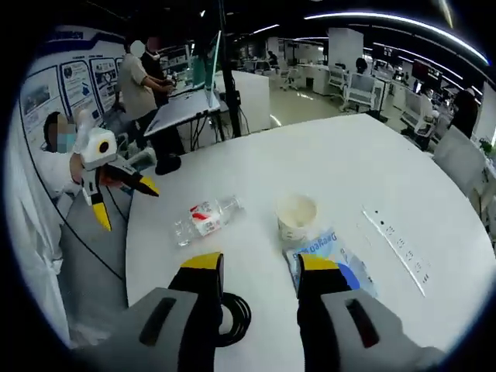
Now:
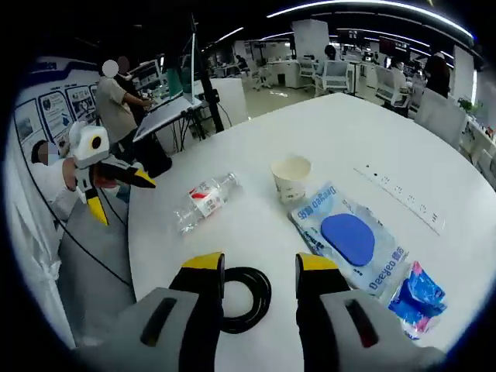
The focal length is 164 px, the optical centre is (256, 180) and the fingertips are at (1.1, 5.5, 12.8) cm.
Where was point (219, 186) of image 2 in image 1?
[221, 210]
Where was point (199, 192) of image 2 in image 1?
[200, 213]
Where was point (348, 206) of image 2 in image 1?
[344, 256]
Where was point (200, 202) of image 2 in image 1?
[199, 223]
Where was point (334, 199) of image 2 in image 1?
[333, 246]
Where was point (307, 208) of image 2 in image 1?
[304, 250]
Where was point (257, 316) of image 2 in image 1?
[235, 338]
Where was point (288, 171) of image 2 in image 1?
[293, 211]
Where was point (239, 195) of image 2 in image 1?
[241, 217]
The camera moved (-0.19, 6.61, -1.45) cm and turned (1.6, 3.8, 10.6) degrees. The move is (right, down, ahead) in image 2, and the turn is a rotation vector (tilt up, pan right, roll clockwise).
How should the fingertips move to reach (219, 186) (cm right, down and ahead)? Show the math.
Match in image 1: (221, 210)
Lens distortion: small
With the camera's turn undone = (221, 210) rotated by (-1.6, -3.8, -10.6) degrees = (216, 222)
Shift in y = 222 - 186 = 36 px
Pixels from centre = 222 - 180 = 42 px
Depth = (focal length × move down - pixels from centre × move ahead) / shift = (164 × 6.61 - 42 × (-1.45)) / 36 = (1084.04 - (-60.9)) / 36 = 1144.94 / 36 = 31.8 cm
Right of the camera = (x - centre x) × depth / focal length = (219 - 256) × 31.8 / 164 = -7.2 cm
Down from the camera = (y - centre y) × depth / focal length = (186 - 180) × 31.8 / 164 = 1.2 cm
Offset = (right, down, depth) - fingertips = (-7.2, 1.2, 31.8) - (1.1, 5.5, 12.8) = (-8.3, -4.3, 19.0) cm
Is that point where the fingertips would close? no
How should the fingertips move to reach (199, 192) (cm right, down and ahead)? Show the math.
Match in image 1: (200, 213)
Lens distortion: small
With the camera's turn undone = (200, 213) rotated by (-1.6, -3.8, -10.6) degrees = (195, 230)
Shift in y = 230 - 192 = 38 px
Pixels from centre = 230 - 180 = 50 px
Depth = (focal length × move down - pixels from centre × move ahead) / shift = (164 × 6.61 - 50 × (-1.45)) / 38 = (1084.04 - (-72.5)) / 38 = 1156.54 / 38 = 30.4 cm
Right of the camera ≈ -11.0 cm
Down from the camera ≈ 2.2 cm
Offset = (right, down, depth) - fingertips = (-11.0, 2.2, 30.4) - (1.1, 5.5, 12.8) = (-12.1, -3.3, 17.6) cm
Is that point where the fingertips would close? no
